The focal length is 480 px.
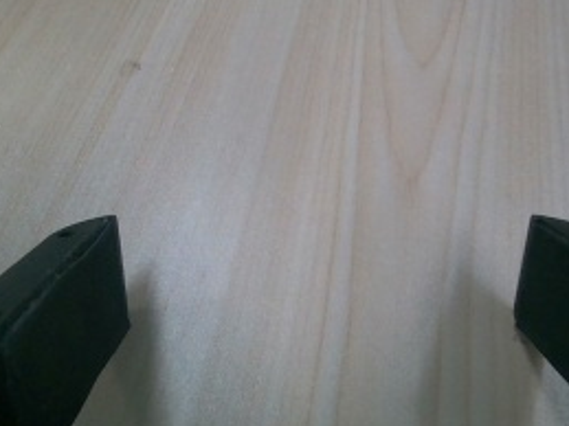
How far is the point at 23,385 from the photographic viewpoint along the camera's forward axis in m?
0.061

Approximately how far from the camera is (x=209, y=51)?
0.139m

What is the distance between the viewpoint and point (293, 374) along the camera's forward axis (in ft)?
0.312

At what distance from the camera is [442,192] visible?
118 millimetres

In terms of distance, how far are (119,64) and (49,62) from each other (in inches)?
0.80

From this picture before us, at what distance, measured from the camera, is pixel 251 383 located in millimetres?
94

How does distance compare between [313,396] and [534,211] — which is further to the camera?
[534,211]

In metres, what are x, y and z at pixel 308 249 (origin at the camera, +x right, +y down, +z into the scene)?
(0.005, 0.008, 0.109)

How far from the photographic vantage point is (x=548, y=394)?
0.312 feet

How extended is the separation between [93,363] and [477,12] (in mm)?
148

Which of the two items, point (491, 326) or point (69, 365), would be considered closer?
point (69, 365)

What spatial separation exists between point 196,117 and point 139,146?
17 mm

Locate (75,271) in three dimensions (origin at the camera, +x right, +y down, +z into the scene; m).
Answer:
(-0.032, 0.009, 0.073)

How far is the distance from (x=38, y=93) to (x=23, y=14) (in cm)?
3.5

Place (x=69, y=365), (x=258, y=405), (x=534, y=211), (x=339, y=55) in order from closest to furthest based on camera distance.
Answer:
1. (x=69, y=365)
2. (x=258, y=405)
3. (x=534, y=211)
4. (x=339, y=55)

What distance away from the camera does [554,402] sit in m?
0.094

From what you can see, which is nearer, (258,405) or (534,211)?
(258,405)

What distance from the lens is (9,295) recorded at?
6.4 cm

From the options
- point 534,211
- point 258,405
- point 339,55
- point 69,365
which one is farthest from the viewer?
point 339,55

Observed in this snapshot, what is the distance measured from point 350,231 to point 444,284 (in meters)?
0.024

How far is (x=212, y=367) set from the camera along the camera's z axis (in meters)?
0.095

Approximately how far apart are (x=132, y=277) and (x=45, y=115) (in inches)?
2.16

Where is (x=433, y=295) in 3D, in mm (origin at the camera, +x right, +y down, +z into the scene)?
(32, 18, 105)
